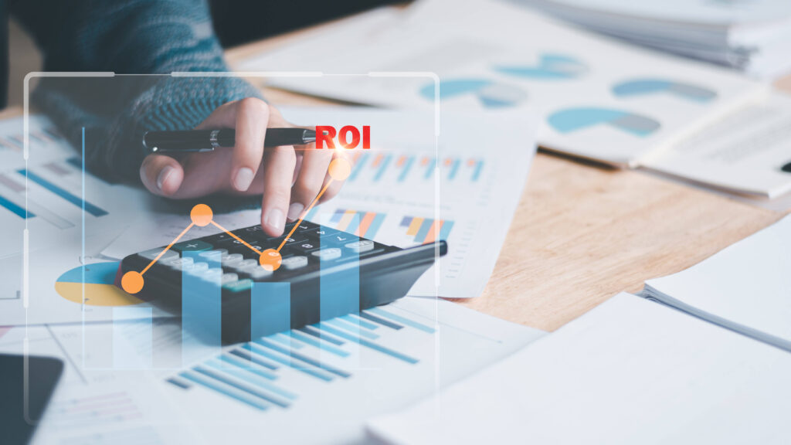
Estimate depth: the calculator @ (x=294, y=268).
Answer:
~20.5 inches
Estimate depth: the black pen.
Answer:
~22.5 inches
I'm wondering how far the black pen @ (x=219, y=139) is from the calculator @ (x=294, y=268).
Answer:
~3.9 inches
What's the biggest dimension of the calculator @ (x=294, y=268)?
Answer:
~6.7 inches
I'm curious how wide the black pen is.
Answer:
~0.4 inches
